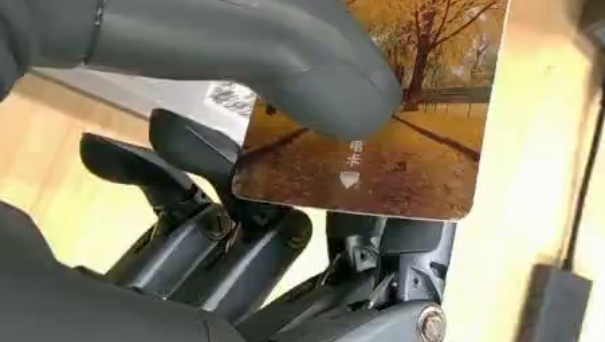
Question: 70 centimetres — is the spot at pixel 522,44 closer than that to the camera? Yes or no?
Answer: yes

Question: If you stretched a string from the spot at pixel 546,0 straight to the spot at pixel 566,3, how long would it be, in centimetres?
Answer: 2.2 centimetres

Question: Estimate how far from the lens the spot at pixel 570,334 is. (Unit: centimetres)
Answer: 36.6 centimetres

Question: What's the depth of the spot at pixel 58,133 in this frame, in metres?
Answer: 0.218 metres

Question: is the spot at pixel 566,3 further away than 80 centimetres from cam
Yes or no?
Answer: no

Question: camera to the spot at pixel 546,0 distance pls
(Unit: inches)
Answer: 13.9 inches

